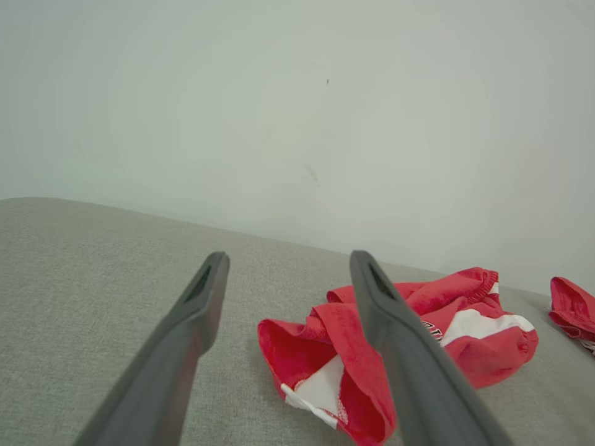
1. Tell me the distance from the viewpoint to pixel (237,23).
I'd estimate 47.2 centimetres.
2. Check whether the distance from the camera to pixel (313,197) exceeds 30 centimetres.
yes
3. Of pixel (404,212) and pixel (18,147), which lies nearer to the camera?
Pixel (18,147) is nearer.
